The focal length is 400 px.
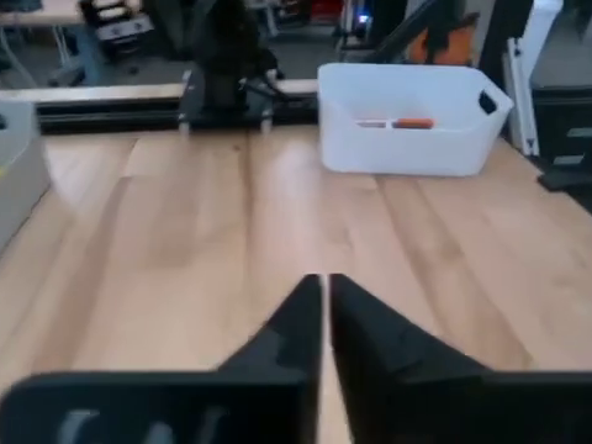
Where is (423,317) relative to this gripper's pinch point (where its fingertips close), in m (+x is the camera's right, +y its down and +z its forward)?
(0.083, 0.049, 0.177)

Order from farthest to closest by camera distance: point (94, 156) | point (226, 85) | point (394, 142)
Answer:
point (226, 85) > point (94, 156) > point (394, 142)

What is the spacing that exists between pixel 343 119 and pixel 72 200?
0.285 m

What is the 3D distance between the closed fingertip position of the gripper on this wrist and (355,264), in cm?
22.4

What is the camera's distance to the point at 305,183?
16.89 inches

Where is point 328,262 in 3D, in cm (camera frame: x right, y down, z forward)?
(2.7, 3.3, 33.2)

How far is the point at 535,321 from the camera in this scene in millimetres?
285

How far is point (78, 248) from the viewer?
0.341 metres

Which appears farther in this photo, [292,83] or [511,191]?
[292,83]

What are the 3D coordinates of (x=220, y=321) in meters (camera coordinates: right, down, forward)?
(-0.054, 0.070, 0.282)

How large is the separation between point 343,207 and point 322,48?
3538mm

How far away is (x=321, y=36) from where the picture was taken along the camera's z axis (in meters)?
3.825

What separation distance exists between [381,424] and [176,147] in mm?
475

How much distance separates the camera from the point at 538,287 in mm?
311

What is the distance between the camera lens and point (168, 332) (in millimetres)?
274

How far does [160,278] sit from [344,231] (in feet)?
0.536

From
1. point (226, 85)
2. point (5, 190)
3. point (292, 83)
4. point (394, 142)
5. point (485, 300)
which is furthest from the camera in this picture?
point (292, 83)

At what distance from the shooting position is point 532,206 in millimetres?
400

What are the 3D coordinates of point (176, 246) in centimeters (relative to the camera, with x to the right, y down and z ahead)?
(-10.4, 2.1, 34.5)

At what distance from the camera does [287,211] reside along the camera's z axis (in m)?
0.388

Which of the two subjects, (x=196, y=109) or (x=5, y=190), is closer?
(x=5, y=190)

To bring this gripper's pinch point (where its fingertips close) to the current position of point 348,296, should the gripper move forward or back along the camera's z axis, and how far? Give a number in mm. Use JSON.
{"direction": "back", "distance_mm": 21}

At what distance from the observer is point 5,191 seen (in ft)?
1.101

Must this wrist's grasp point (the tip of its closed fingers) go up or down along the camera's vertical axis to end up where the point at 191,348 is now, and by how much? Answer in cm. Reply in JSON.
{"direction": "down", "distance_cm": 6.4}

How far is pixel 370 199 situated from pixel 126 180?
26.2 cm

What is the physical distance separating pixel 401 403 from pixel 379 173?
15.82 inches

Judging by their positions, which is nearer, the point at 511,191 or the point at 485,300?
the point at 485,300
